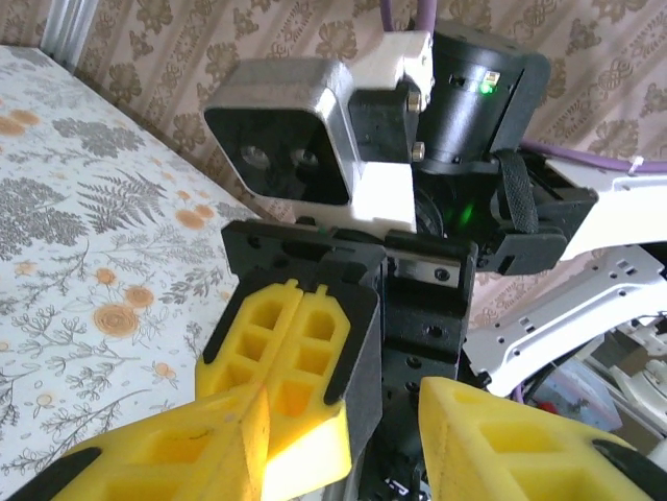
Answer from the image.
What's the camera-distance offset of point (112, 174) beyond point (170, 294)?
Relative to point (170, 294), point (112, 174) is further back by 9.4 cm.
At what distance from the camera does point (83, 444) appear?
The distance between the lens and point (83, 444) is 6.6 cm.
Please compare point (322, 400) and point (436, 95) and say which is nearer to the camera.
Of point (322, 400) and point (436, 95), the camera is closer to point (322, 400).
Does point (537, 125) or point (293, 400) sit farther from the camera?
From the camera's viewpoint, the farther of point (537, 125) and point (293, 400) is point (537, 125).
How long would a straight line from point (83, 444) to point (112, 174) be?
The Euclidean distance from point (83, 444) to point (112, 174) measures 55.9 cm.
